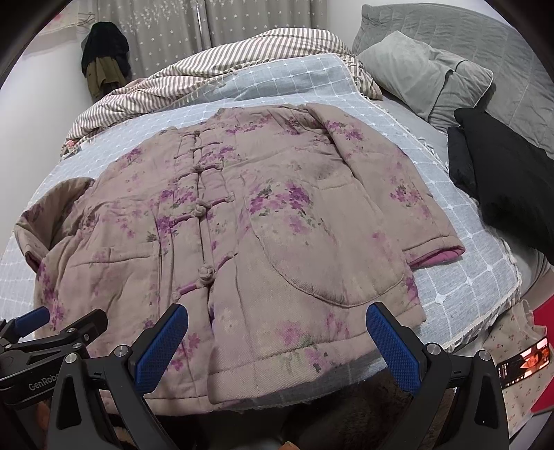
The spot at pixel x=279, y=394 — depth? About 17.5 cm from the camera.
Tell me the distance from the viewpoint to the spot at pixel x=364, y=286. Roughly 19.0 cm from the viewpoint.
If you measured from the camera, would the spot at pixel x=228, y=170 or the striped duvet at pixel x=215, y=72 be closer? That's the spot at pixel x=228, y=170.
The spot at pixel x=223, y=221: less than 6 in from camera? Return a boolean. False
